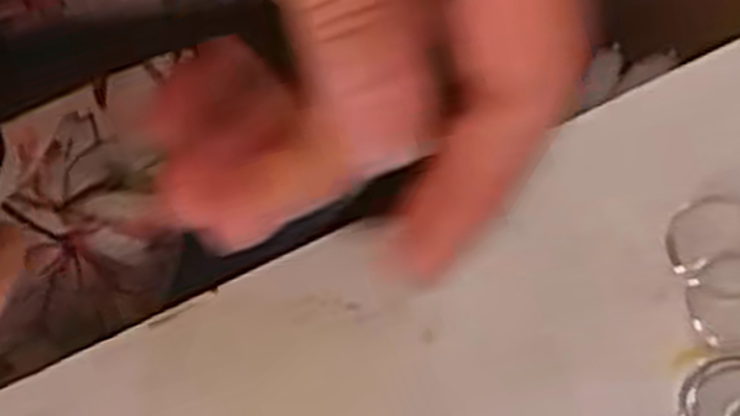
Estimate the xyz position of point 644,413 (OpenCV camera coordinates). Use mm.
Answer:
(57, 44, 258)

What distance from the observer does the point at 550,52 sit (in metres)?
0.21

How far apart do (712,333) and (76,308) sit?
151 mm

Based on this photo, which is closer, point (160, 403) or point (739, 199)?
point (160, 403)

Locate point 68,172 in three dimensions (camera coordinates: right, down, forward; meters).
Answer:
(-0.075, -0.009, 0.282)

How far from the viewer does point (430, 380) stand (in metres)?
0.26

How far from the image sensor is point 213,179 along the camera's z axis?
0.22 metres

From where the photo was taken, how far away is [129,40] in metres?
0.22

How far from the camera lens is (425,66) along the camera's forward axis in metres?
0.21

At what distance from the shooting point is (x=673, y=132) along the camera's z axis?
280 millimetres

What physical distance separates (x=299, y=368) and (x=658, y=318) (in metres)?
0.08

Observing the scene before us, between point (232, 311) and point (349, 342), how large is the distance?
2.7 centimetres

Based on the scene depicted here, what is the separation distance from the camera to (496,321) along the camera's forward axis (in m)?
0.26

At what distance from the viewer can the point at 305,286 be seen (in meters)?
0.26

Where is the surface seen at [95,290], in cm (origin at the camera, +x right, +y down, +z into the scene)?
(-7.1, 2.2, 29.2)

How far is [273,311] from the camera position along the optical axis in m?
0.26

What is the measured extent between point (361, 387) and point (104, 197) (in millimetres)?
80

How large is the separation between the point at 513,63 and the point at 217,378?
9.5 cm

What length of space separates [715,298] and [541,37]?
8.9cm
